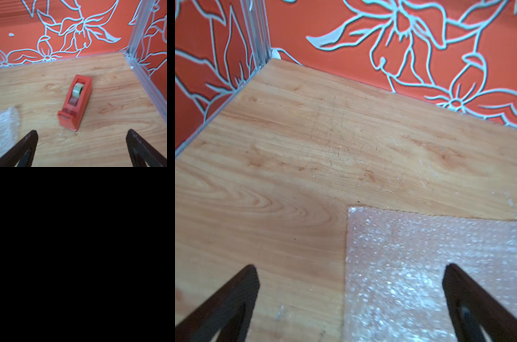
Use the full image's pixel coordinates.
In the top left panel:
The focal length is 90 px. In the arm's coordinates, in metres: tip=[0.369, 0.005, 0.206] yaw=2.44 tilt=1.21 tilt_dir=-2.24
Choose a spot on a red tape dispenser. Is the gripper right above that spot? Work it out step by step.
Red tape dispenser: at (76, 101)
Where the gripper would land: (89, 158)
Error right in the image ≈ -0.033 m
Error up in the image ≈ 0.119 m
Image right, in the arm's axes = (cos(yaw), sin(yaw)) = (cos(2.44), sin(2.44)) = (-0.764, 0.645)
Image up, in the arm's axes = (-sin(yaw), cos(yaw)) = (-0.645, -0.764)
Move = error right · image right + error up · image up = -0.033 · (-0.764, 0.645) + 0.119 · (-0.645, -0.764) = (-0.052, -0.112) m
Goal = tip + move = (0.369, 0.005) + (-0.052, -0.112) = (0.317, -0.107) m
Distance to move = √((-0.052)² + (-0.112)²) = 0.123 m
Lined up (within 0.02 m)? 0.123 ≥ 0.02, so no
